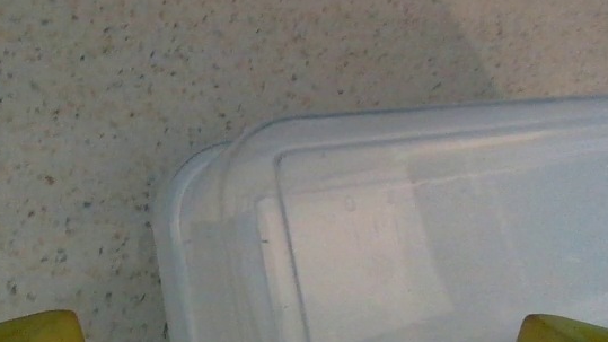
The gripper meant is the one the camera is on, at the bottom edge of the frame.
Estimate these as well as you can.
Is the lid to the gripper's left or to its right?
Right

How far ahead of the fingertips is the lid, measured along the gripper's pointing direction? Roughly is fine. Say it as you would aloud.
Twelve centimetres

